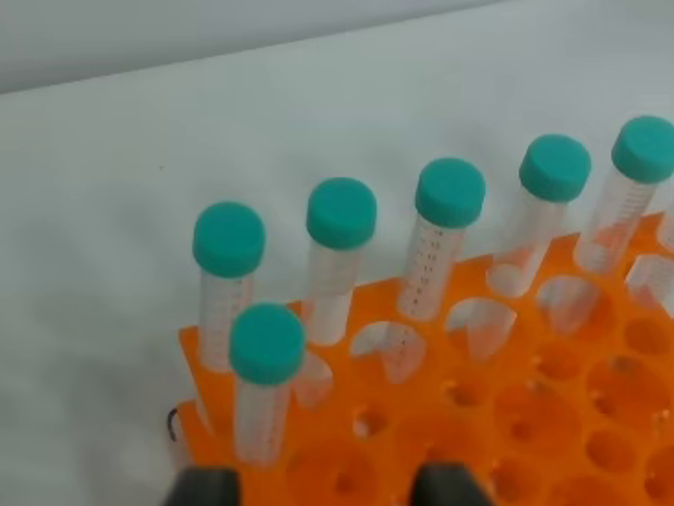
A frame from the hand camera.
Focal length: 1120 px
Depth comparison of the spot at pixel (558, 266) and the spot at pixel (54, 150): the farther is the spot at pixel (54, 150).
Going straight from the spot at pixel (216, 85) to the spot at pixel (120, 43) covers 4.9 centimeters.
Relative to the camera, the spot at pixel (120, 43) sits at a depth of 52.3 centimeters.
